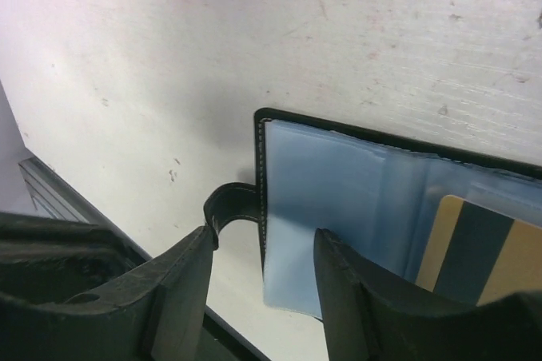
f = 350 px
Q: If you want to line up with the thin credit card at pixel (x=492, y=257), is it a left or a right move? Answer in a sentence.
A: Relative to the end effector, the thin credit card at pixel (x=492, y=257) falls on the right.
